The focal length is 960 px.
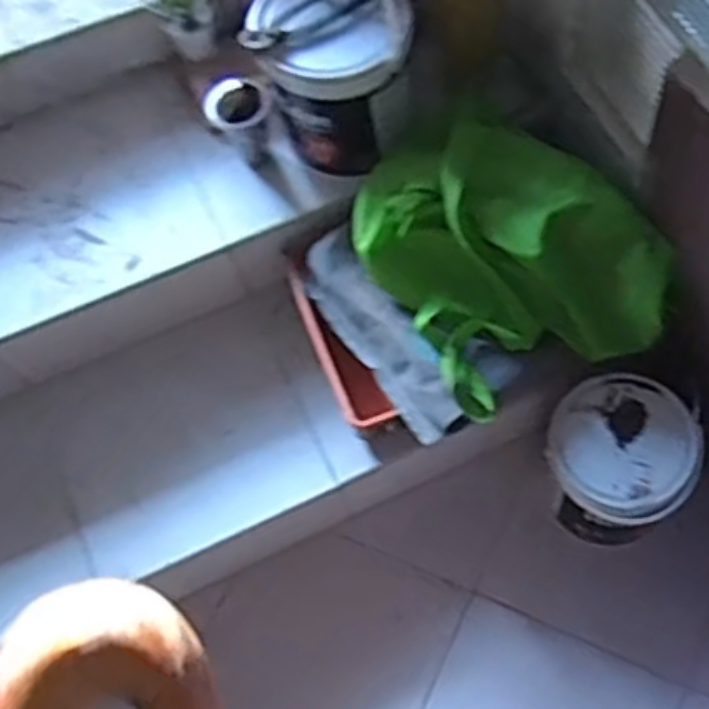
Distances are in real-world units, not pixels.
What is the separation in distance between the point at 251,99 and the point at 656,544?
80.0cm

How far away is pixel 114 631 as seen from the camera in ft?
0.452

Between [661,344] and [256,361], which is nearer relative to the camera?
[661,344]

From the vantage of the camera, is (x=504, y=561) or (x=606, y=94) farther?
(x=504, y=561)

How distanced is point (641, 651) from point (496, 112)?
0.753 m

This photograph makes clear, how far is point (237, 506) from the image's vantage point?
1.256 metres

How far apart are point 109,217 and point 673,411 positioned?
0.775 meters

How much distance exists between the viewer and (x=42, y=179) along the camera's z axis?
1.394 m

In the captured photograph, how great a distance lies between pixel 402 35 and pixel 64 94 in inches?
21.13

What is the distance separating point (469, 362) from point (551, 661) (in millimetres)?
432

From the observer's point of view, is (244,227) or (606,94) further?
(244,227)

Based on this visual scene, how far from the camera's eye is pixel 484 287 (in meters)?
1.148

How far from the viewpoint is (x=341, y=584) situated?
1.346 m

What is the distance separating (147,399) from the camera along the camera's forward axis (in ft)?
4.341

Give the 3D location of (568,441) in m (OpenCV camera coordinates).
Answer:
(0.269, 0.110, 1.173)

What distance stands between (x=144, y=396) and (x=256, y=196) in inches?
12.00

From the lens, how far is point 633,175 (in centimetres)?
114.8

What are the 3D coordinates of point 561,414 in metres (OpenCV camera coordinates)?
(0.265, 0.077, 1.190)

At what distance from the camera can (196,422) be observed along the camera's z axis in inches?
51.59

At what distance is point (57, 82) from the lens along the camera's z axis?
140.2 centimetres

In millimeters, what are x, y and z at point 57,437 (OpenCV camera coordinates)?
(-376, 110, 1303)
